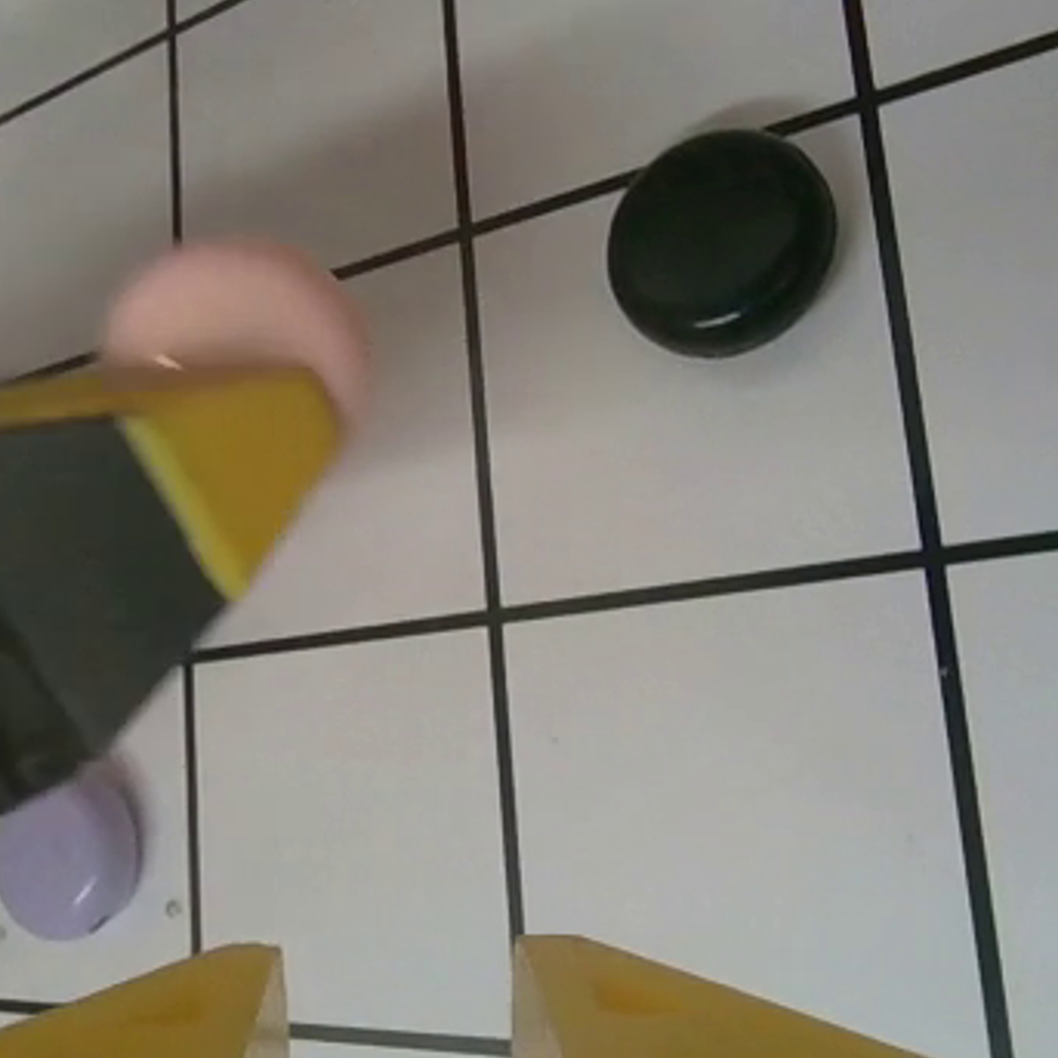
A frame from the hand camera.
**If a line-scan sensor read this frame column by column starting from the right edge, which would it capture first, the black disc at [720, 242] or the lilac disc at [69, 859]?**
the black disc

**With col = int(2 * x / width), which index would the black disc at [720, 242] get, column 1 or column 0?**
column 1

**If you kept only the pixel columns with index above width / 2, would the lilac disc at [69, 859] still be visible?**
no

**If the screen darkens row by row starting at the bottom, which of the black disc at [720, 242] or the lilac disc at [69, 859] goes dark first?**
the lilac disc

